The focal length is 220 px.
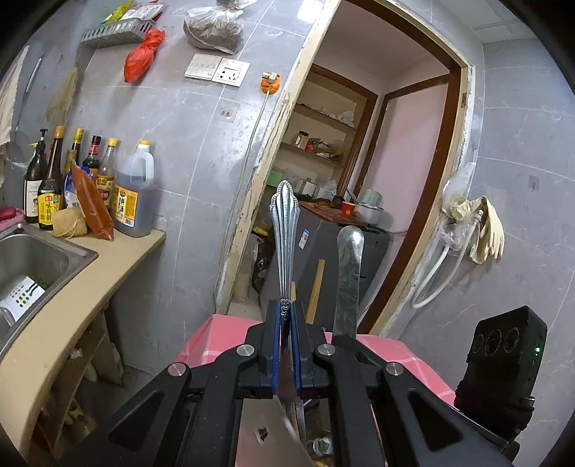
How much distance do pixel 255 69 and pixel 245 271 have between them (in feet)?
4.491

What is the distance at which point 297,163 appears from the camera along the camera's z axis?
1898mm

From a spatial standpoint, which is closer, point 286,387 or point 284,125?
point 286,387

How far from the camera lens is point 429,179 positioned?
793 mm

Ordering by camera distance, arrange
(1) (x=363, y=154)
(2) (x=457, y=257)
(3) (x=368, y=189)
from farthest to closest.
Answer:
(1) (x=363, y=154) → (3) (x=368, y=189) → (2) (x=457, y=257)

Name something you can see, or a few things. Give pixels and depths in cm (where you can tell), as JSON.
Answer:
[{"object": "ornate silver utensil handle", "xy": [284, 234], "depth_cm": 14.1}, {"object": "doorway", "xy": [359, 161], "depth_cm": 176.7}, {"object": "steel sink", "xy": [32, 259]}, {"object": "plain flat metal handle", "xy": [347, 276]}, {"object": "beige counter", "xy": [119, 259], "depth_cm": 38.4}]

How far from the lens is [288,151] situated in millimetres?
1848

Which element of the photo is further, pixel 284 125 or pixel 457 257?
pixel 457 257

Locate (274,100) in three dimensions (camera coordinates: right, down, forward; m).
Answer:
(-0.028, -0.414, 0.511)

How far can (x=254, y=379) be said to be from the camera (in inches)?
2.69

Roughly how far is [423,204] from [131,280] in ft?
3.901

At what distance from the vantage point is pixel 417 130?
110.5 centimetres

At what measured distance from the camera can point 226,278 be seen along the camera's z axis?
2.294 feet

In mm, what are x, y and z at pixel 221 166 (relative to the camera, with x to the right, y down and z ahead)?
(-171, -230, 560)

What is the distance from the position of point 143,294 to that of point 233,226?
1.360ft

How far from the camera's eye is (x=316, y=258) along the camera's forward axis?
3.652 feet

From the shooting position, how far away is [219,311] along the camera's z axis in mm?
738

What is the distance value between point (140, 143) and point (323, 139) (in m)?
1.759
